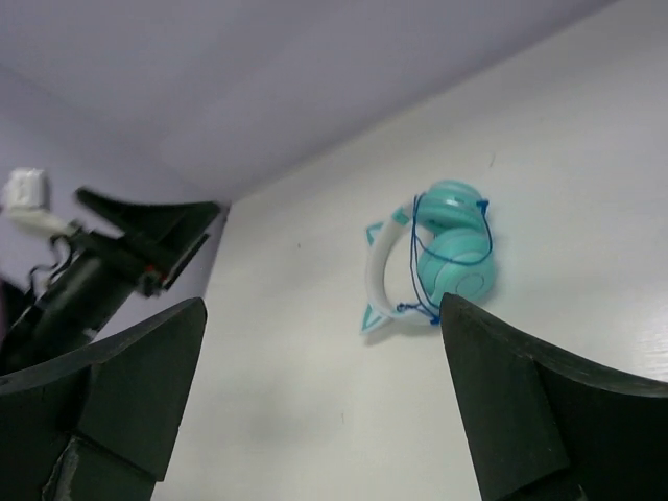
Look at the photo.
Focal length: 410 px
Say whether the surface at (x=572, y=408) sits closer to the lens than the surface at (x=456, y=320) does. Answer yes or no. yes
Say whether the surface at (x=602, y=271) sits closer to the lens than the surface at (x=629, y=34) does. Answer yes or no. yes
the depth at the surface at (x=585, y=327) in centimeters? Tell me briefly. The camera is 37.7cm from the surface at (x=585, y=327).
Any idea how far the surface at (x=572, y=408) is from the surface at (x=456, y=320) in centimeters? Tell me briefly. approx 6.6cm
